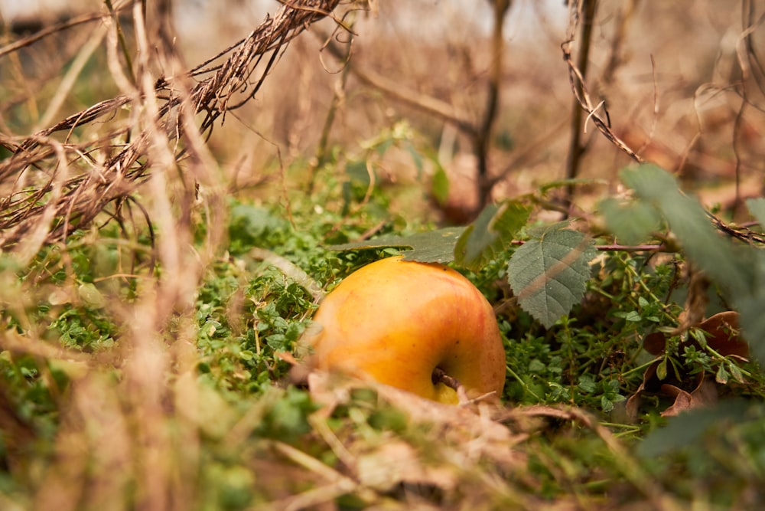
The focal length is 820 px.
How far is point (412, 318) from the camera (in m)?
0.310
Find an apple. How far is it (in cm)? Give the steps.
Position in the image: (410, 331)
Edges: (317, 311), (503, 349)
Span in pixels = √((503 − 317)² + (349 − 311)²) = 190 px
Actual span ≈ 7.3 cm
Distance from the camera = focal length × actual span ÷ span in pixels = 820 × 7.3 ÷ 190 = 31.5 cm
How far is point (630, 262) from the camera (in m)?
0.372
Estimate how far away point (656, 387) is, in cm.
35.6
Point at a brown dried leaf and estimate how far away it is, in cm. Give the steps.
Position in the image: (714, 336)
Edges: (642, 342), (738, 334)
Span in pixels = √((738 − 642)² + (342 − 334)²) = 96 px
Actual span ≈ 4.1 cm
Distance from the camera = focal length × actual span ÷ span in pixels = 820 × 4.1 ÷ 96 = 35.0 cm
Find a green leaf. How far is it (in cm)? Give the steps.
Position in the image: (416, 242)
Edges: (327, 247), (456, 242)
Span in pixels = √((456 − 327)² + (247 − 242)²) = 129 px
Actual span ≈ 5.6 cm
Distance from the camera = focal length × actual span ÷ span in pixels = 820 × 5.6 ÷ 129 = 35.6 cm
